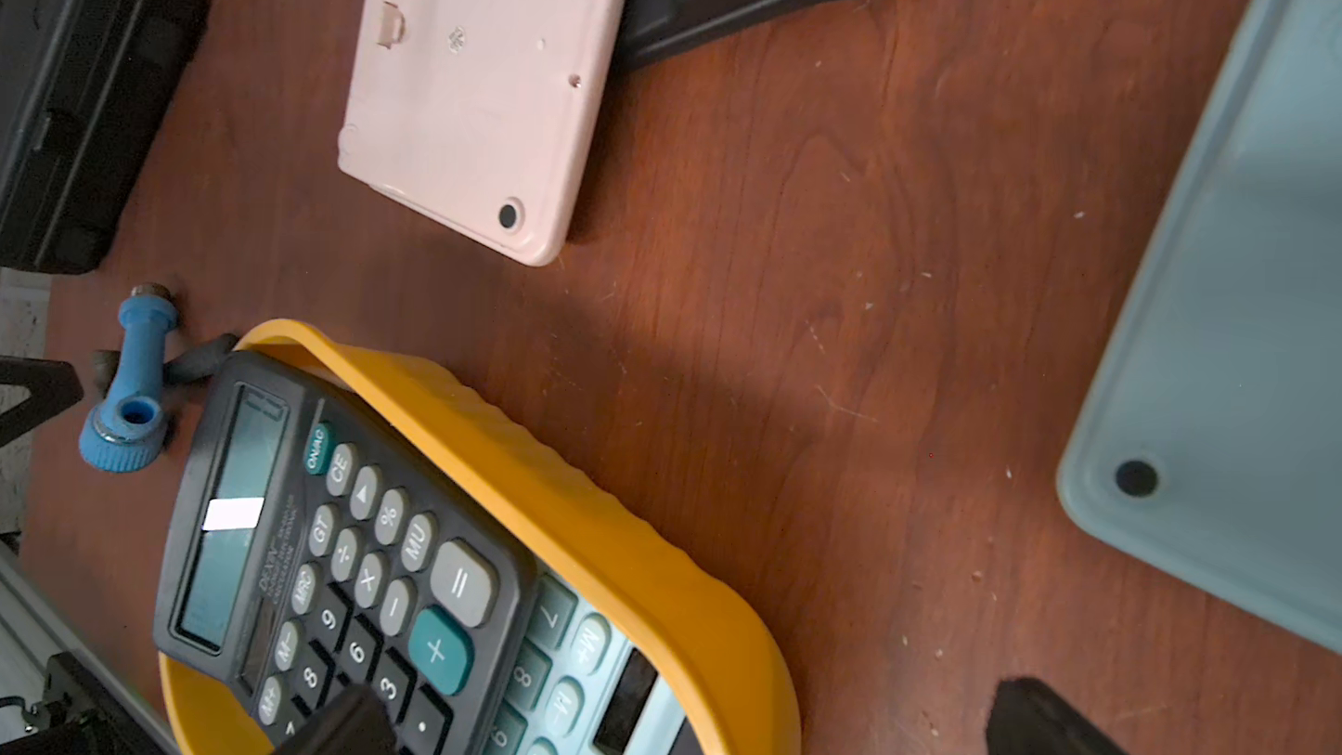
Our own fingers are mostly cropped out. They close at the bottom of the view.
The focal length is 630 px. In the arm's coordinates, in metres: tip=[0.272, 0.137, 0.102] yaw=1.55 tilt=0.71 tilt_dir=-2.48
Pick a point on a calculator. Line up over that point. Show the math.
Calculator: pixel (339, 569)
Going straight down, the gripper lands at: (856, 578)
Gap right in the picture ≈ -0.157 m
Gap up in the picture ≈ -0.005 m
Picture right, in the arm's axes = (cos(yaw), sin(yaw)) = (cos(1.55), sin(1.55)) = (0.021, 1.000)
Picture up, in the arm's axes = (-sin(yaw), cos(yaw)) = (-1.000, 0.021)
Move = gap right * picture right + gap up * picture up = -0.157 * (0.021, 1.000) + (-0.005) * (-1.000, 0.021) = (0.002, -0.157) m
New position = tip + move = (0.272, 0.137) + (0.002, -0.157) = (0.274, -0.020) m
Length of the move = sqrt(0.002^2 + (-0.157)^2) = 0.157 m
Lined up before moving (within 0.02 m)? 0.157 >= 0.02, so no
